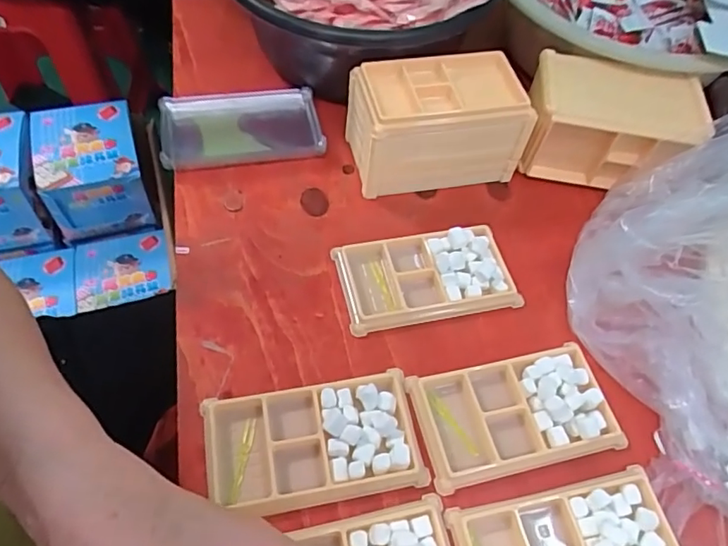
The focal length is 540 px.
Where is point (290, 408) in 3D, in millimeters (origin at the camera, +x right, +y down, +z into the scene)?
(-50, 92, 371)

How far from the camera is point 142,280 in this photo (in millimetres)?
847

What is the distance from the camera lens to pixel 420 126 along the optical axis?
1.385ft

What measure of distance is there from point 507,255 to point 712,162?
170 millimetres

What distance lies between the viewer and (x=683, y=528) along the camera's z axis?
0.343 meters

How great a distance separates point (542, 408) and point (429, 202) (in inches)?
7.97

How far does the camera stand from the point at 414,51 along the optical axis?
446mm

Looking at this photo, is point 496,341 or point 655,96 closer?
point 496,341

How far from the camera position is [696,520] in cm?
34.7

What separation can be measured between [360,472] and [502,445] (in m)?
0.102

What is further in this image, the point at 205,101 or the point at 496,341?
the point at 205,101

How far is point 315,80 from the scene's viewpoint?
517mm

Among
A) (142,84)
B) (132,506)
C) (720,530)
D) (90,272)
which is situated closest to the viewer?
(132,506)

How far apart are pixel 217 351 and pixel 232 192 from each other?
0.144 m

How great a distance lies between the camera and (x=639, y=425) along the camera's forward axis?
38.4cm

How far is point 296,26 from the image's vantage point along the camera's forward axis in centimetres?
44.3

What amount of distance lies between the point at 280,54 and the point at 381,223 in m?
0.210

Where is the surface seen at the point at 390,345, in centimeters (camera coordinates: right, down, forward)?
(2.0, 5.4, 40.3)

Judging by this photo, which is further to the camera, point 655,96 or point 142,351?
point 142,351

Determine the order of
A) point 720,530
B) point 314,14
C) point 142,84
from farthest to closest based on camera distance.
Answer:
1. point 142,84
2. point 314,14
3. point 720,530

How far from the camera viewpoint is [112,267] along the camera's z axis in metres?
0.853

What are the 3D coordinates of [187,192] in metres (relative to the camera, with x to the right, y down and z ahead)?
(-0.151, -0.068, 0.466)

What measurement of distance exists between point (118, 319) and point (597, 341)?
44.7 cm
